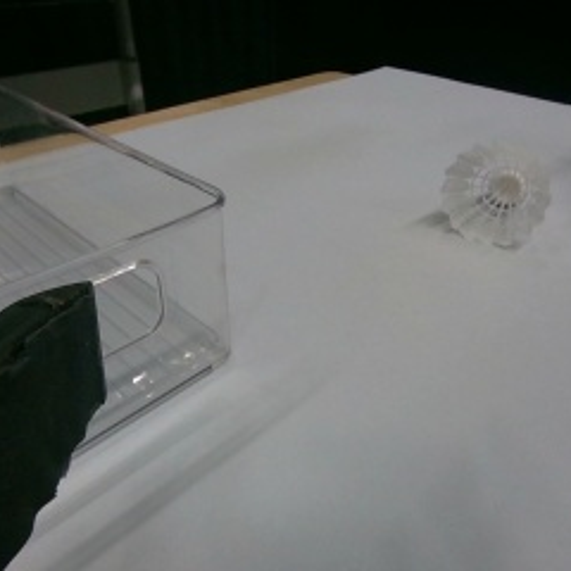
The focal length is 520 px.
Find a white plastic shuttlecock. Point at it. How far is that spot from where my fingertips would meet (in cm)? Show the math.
Where the fingertips would meet: at (351, 320), depth ≈ 11.4 cm
White plastic shuttlecock: at (493, 193), depth ≈ 31.7 cm
Ahead = object depth − fingertip depth = 31.7 − 11.4 = 20.3 cm
Right of the fingertips ≈ 10.5 cm
Down from the fingertips ≈ -6.4 cm
Total distance = √(ahead² + right² + down²) = √(20.3² + 10.5² + (-6.4)²) = 23.7 cm
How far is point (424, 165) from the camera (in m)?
0.429
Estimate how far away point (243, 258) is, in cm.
30.3
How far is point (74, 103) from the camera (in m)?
1.418
